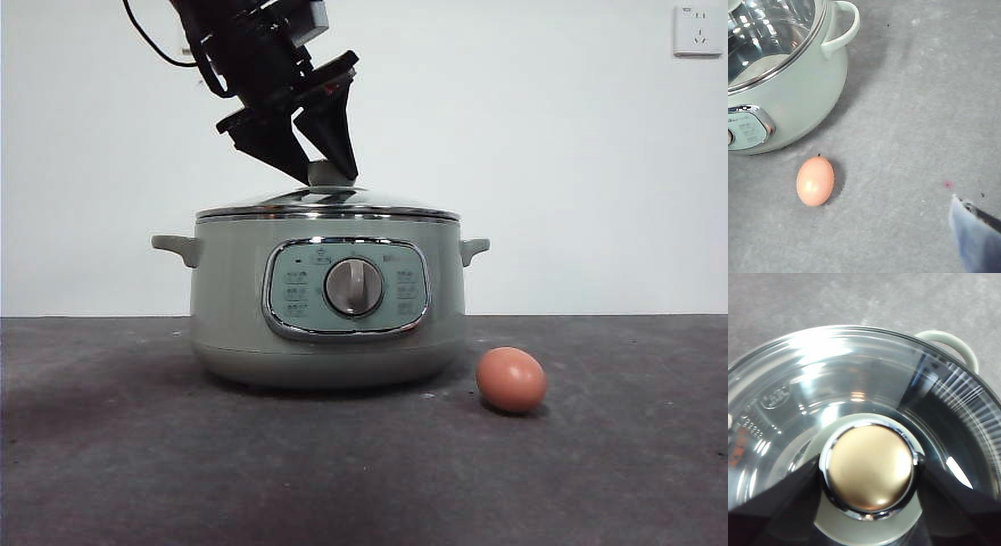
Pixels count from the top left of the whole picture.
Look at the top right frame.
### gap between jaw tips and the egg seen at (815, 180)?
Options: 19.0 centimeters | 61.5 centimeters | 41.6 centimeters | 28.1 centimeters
28.1 centimeters

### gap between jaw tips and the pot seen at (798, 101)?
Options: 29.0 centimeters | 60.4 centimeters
29.0 centimeters

